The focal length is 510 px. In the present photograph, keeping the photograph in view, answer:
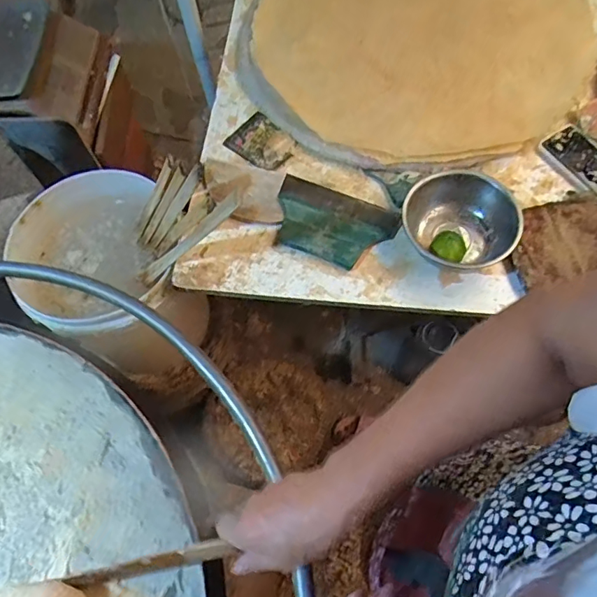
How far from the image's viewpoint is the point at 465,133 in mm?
881

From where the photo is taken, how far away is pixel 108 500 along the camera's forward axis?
48.7 centimetres

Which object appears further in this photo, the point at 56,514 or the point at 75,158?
the point at 75,158

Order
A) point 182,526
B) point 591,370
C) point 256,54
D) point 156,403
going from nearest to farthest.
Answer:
point 591,370, point 182,526, point 256,54, point 156,403

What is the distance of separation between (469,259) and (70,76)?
1.045 metres

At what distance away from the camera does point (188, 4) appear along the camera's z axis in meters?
1.139

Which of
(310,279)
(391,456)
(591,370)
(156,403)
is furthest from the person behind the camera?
(156,403)

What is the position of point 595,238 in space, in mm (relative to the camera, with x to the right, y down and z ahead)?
(449, -90, 775)

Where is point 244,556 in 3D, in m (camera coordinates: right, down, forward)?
(-0.045, 0.215, 0.427)

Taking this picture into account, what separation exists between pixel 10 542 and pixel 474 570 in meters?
0.423

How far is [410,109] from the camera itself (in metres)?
0.890

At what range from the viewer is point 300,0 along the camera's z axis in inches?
38.79

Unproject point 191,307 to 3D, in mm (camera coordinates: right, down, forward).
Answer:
(-214, 18, 1030)

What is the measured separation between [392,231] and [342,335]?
2.197ft

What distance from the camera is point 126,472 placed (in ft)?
1.632

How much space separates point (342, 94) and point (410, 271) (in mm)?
373

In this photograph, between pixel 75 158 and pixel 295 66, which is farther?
pixel 75 158

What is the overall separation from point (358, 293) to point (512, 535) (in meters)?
0.517

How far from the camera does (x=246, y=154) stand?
88.7cm

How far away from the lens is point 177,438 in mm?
1082

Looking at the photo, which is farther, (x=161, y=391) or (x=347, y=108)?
(x=161, y=391)

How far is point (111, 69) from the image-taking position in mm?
1318

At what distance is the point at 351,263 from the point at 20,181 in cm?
61.4
